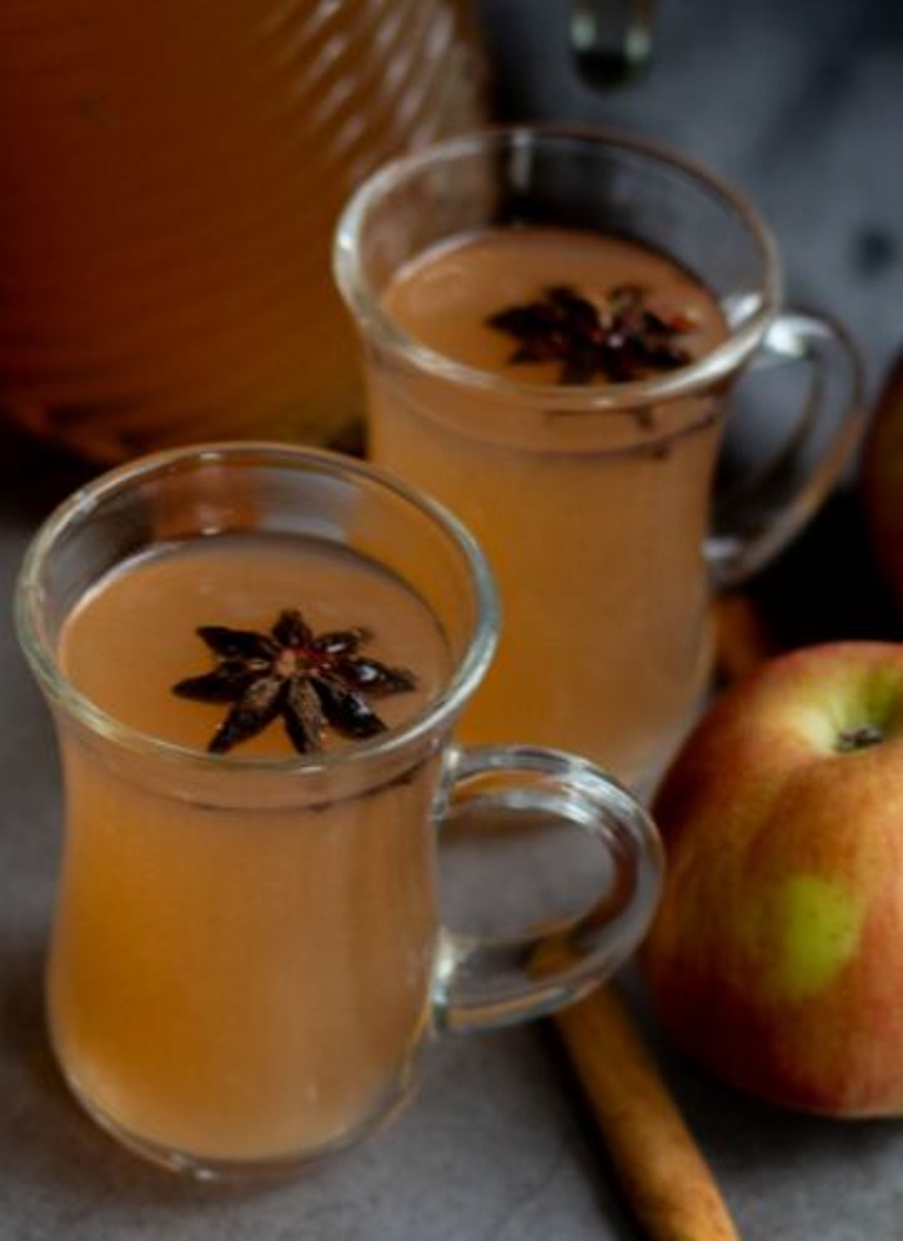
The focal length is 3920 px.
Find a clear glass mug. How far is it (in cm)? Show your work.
Location: (294, 861)
Opposite edges: (274, 445), (309, 1157)
Span in the image = sqrt((309 - 274)^2 + (1157 - 445)^2) = 713 px
Physical span ≈ 10.6 cm
Depth = focal length * physical span / span in the image = 3920 * 10.6 / 713 = 58.3 cm
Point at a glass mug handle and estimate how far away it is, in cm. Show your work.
Location: (563, 941)
Opposite edges: (515, 1021), (575, 758)
Span in the image = sqrt((575 - 515)^2 + (1021 - 758)^2) = 270 px
Physical span ≈ 4.2 cm
Depth = focal length * physical span / span in the image = 3920 * 4.2 / 270 = 61.0 cm
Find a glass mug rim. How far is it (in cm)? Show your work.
Location: (292, 462)
Opposite edges: (16, 587), (497, 628)
Span in the image = sqrt((497 - 16)^2 + (628 - 587)^2) = 483 px
Physical span ≈ 6.9 cm
Depth = focal length * physical span / span in the image = 3920 * 6.9 / 483 = 56.0 cm
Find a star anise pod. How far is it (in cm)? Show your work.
Location: (292, 683)
Opposite edges: (174, 685), (412, 688)
Span in the image = sqrt((412 - 174)^2 + (688 - 685)^2) = 238 px
Physical span ≈ 3.4 cm
Depth = focal length * physical span / span in the image = 3920 * 3.4 / 238 = 56.0 cm
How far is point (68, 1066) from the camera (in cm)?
61.1
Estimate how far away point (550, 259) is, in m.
0.677
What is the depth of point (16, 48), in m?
0.654
